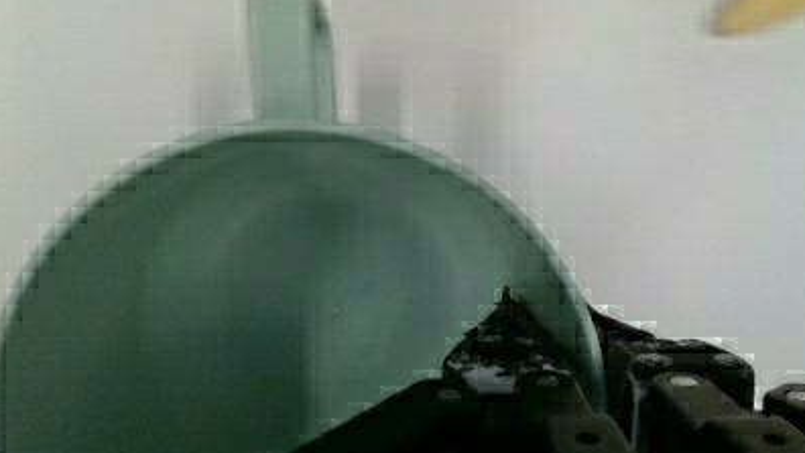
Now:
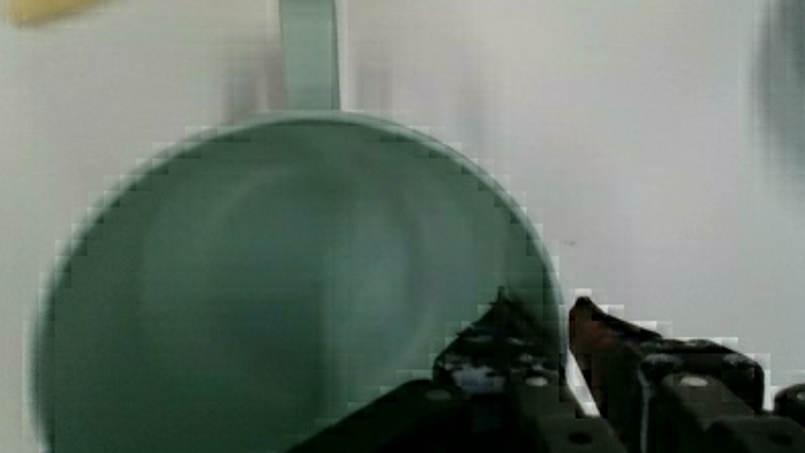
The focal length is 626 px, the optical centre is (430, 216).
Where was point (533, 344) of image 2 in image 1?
on the gripper
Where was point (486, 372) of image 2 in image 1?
on the gripper
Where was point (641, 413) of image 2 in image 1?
on the gripper
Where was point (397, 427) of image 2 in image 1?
on the gripper
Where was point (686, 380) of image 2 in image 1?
on the gripper
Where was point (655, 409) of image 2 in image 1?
on the gripper
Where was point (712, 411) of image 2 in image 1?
on the gripper
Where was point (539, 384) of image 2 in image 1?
on the gripper
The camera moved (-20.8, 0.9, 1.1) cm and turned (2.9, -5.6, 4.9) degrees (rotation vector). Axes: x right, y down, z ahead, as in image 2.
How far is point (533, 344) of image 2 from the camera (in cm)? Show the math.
Match in image 1: it moves with the camera, so can't triangulate
Depth ≈ 13.6 cm
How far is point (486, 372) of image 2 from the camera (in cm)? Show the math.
Match in image 1: it moves with the camera, so can't triangulate
Depth ≈ 11.8 cm
